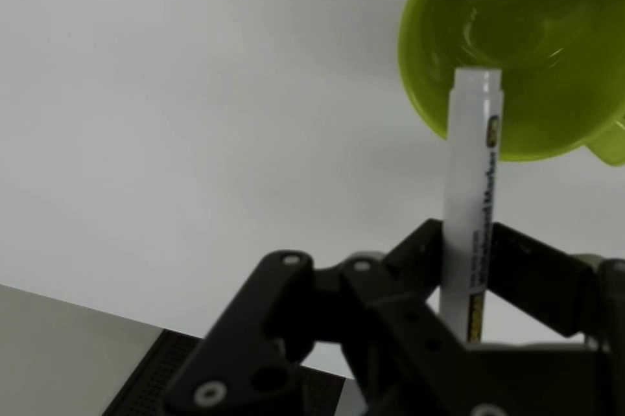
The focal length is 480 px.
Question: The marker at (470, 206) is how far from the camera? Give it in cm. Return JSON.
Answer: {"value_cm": 14.1}

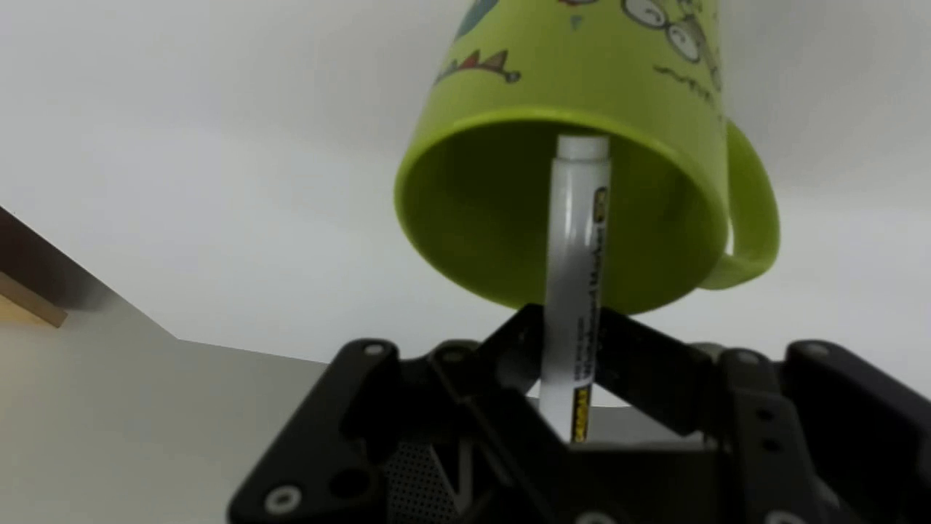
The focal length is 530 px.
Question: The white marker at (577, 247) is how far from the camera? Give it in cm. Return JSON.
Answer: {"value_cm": 13.4}

